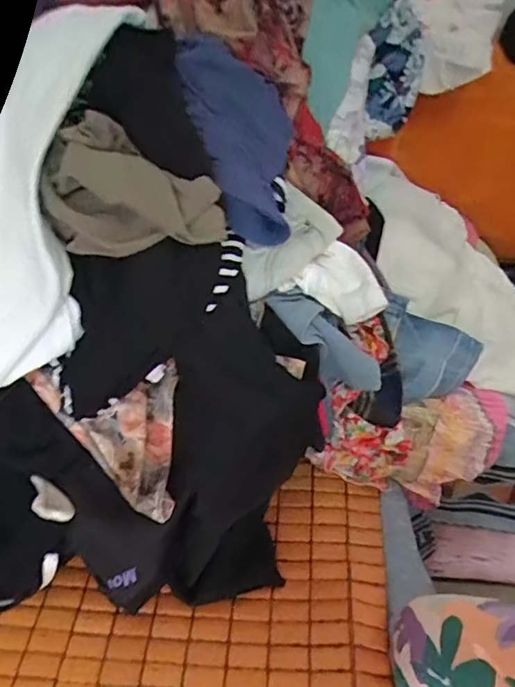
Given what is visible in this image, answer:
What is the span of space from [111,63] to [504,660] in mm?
589

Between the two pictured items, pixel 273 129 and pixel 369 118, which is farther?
pixel 369 118

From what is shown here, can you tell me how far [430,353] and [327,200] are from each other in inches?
9.35

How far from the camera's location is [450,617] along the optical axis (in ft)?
1.549

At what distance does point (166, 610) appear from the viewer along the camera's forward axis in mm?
545

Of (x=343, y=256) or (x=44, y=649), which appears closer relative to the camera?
(x=44, y=649)

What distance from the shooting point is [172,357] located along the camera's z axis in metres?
0.515

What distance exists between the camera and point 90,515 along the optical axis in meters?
0.522

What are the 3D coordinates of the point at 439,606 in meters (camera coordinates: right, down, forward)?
(0.162, 0.235, 0.486)

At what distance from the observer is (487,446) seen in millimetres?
690

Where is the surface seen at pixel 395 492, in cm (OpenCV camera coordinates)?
(16.9, 18.2, 66.8)

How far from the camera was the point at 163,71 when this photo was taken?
481 millimetres

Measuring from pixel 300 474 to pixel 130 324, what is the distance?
29.6cm

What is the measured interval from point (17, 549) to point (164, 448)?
171mm

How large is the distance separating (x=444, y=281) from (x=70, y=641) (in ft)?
2.029

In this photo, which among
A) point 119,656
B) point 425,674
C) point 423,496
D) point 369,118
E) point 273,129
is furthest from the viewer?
point 369,118

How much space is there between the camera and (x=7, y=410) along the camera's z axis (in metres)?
0.500

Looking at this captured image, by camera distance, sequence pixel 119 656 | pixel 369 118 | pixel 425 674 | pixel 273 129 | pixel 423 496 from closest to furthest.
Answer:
pixel 425 674, pixel 119 656, pixel 273 129, pixel 423 496, pixel 369 118

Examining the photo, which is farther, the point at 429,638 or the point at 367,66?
the point at 367,66

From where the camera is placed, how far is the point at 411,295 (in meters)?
0.752

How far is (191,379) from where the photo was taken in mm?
515

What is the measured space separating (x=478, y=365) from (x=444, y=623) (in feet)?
1.269

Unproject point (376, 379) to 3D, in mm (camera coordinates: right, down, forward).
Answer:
(130, 39, 597)
